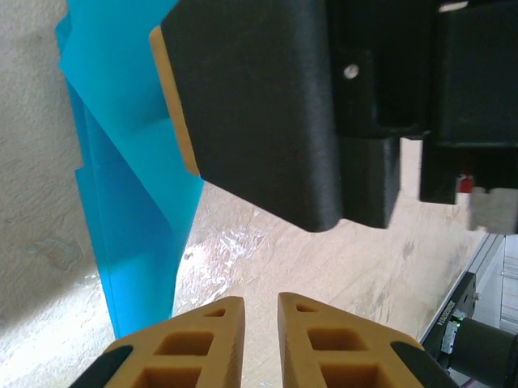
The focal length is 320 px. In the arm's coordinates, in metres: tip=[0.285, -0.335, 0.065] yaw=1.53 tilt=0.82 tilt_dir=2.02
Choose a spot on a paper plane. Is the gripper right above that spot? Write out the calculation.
Paper plane: at (121, 194)
Going straight down, the gripper lands at: (180, 267)
Error right in the image ≈ -0.022 m
Error up in the image ≈ 0.031 m
Image right, in the arm's axes = (cos(yaw), sin(yaw)) = (cos(1.53), sin(1.53)) = (0.041, 0.999)
Image up, in the arm's axes = (-sin(yaw), cos(yaw)) = (-0.999, 0.041)
Move = error right × image right + error up × image up = -0.022 × (0.041, 0.999) + 0.031 × (-0.999, 0.041) = (-0.032, -0.021) m
New position = tip + move = (0.285, -0.335) + (-0.032, -0.021) = (0.253, -0.356) m
Length of the move = √((-0.032)² + (-0.021)²) = 0.038 m
Lined up (within 0.02 m)? 0.038 ≥ 0.02, so no
